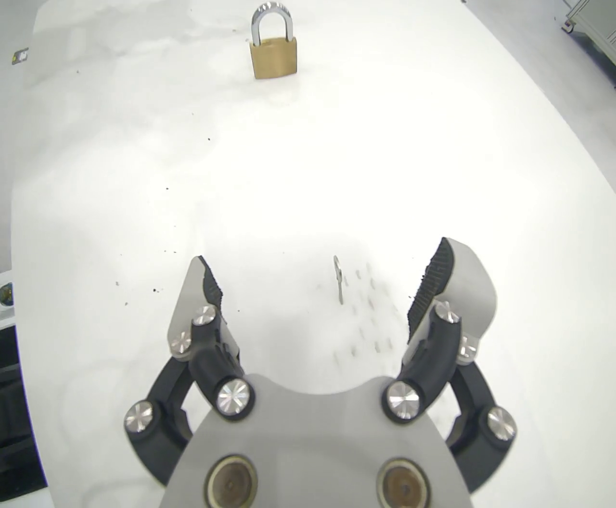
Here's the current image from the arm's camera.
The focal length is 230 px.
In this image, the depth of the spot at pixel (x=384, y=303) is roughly 16.7 centimetres.
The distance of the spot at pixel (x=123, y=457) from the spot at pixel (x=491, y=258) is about 30.2 centimetres.
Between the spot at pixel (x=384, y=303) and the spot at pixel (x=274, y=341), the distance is 8.3 centimetres.
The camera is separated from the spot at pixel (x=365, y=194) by 19.7 centimetres.
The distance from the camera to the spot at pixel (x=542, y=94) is 26.8 centimetres.
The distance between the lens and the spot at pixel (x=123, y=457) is 12.6 centimetres.
